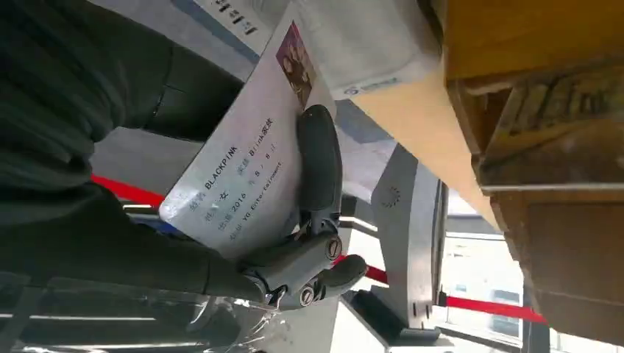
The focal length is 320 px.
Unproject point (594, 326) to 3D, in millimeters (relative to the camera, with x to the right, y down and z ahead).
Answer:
(149, 78, 166)

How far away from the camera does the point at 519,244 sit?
0.518ft

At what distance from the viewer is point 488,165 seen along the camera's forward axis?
7.7cm

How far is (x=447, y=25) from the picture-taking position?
11.9cm

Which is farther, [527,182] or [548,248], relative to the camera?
[548,248]

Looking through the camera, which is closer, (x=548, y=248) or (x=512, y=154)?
(x=512, y=154)

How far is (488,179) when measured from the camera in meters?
0.07

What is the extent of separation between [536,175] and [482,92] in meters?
0.05

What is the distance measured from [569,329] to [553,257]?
4.2 centimetres

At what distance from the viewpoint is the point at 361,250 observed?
333.6 centimetres

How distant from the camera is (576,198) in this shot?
6.82 inches

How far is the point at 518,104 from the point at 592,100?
17mm

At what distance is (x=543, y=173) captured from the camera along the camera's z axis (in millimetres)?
67

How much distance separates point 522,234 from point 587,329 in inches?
2.50

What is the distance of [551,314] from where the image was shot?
17.5 cm

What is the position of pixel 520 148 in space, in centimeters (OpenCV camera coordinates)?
(5.0, -0.7, 7.5)

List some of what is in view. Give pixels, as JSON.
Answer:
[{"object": "card", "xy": [243, 168]}]
